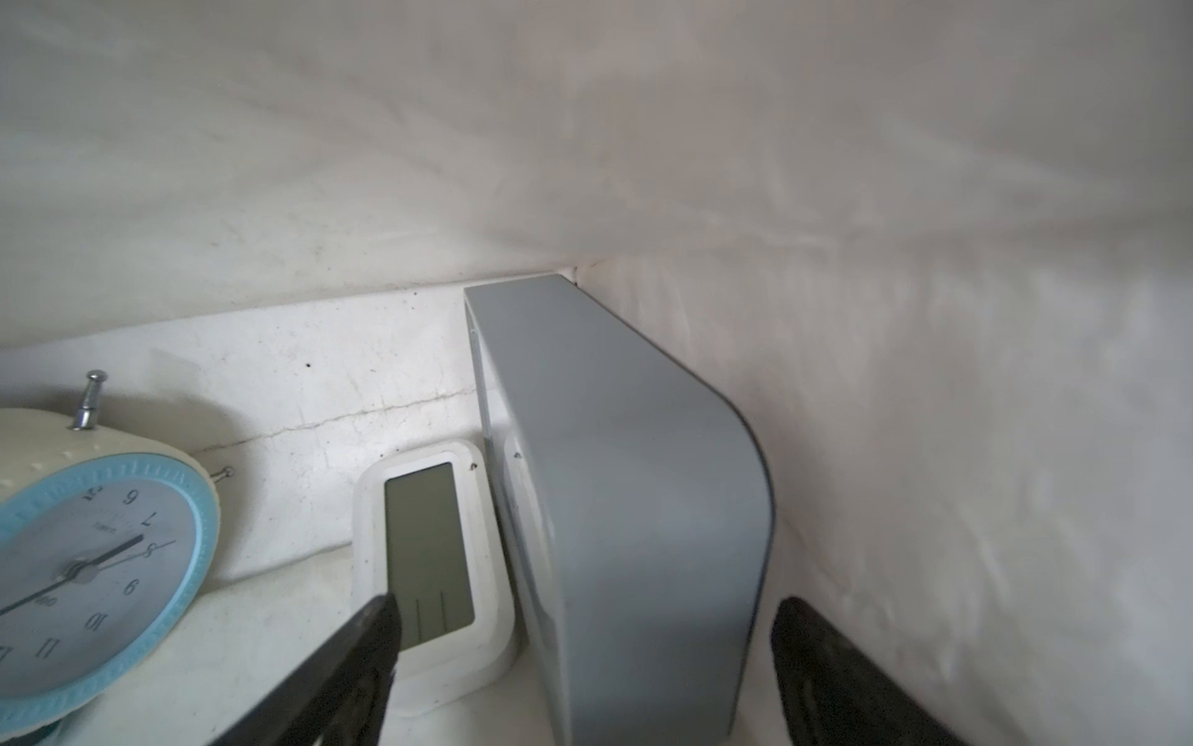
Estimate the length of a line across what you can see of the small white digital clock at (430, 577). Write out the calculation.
True size ≈ 5.8 cm
Endpoints: (352, 594), (504, 563)
Apparent size = √((504 − 352)² + (594 − 563)²) = 155 px
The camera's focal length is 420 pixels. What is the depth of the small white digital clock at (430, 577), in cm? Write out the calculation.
Depth = focal length × true size / apparent size = 420 × 5.8 / 155 = 15.7 cm
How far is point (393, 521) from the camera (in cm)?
17.9
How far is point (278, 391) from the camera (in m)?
0.190
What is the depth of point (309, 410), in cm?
19.5
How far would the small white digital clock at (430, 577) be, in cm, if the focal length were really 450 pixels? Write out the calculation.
Depth = focal length × true size / apparent size = 450 × 5.8 / 155 = 16.8 cm
